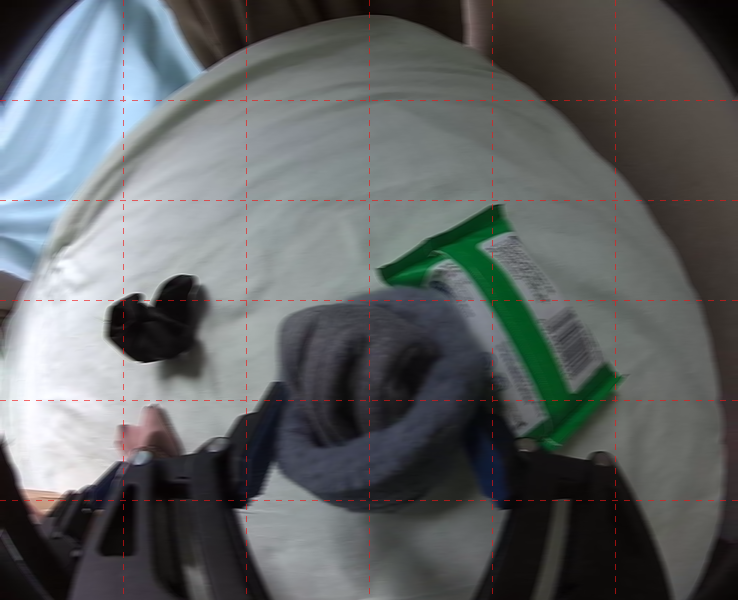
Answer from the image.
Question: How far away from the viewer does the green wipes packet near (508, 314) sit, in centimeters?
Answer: 9.5 cm

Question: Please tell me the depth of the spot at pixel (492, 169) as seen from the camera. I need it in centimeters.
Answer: 16.2 cm

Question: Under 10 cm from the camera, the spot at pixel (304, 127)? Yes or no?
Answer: no

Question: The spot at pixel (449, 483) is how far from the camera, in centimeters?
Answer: 11.8 cm

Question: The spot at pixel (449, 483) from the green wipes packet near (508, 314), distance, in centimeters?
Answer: 8.6 cm

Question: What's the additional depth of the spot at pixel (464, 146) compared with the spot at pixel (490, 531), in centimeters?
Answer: 6.8 cm

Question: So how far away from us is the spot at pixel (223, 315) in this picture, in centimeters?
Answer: 17.0 cm

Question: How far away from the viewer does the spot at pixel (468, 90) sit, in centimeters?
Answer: 19.1 cm

